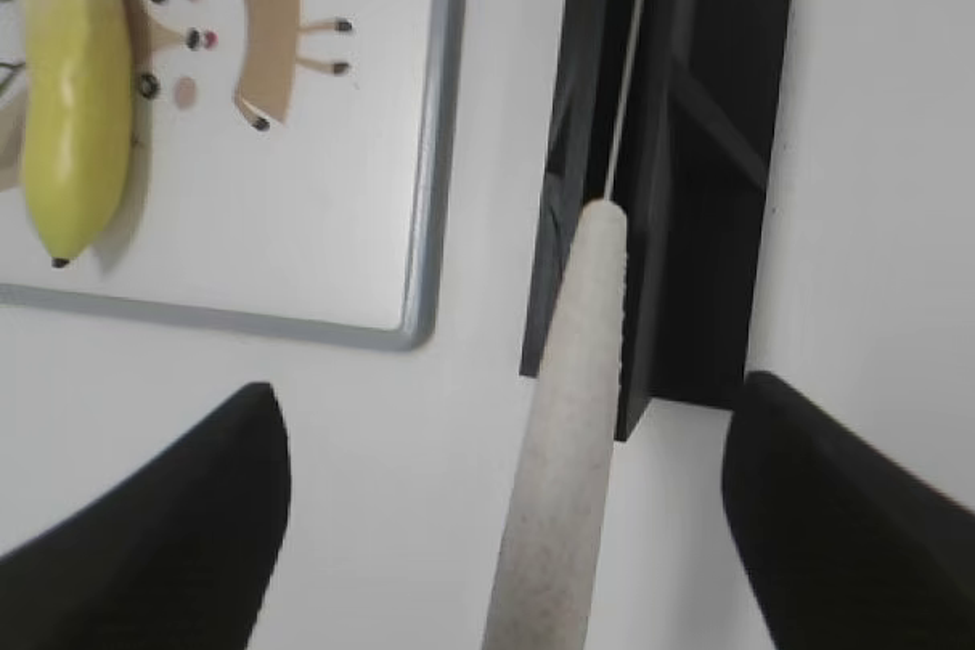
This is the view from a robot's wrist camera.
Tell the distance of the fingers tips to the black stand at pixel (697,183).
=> About 6.5 in.
